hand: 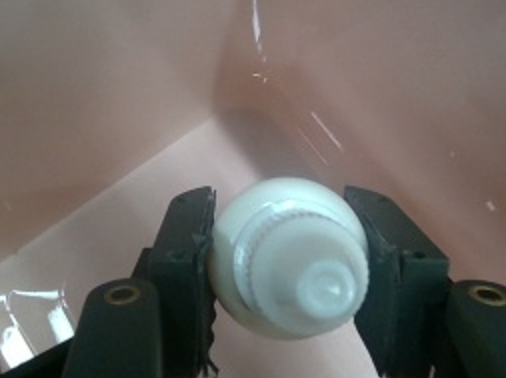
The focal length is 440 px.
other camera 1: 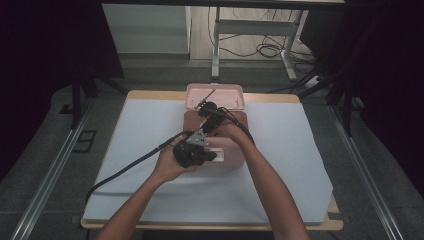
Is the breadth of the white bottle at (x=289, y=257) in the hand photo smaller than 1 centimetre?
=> No
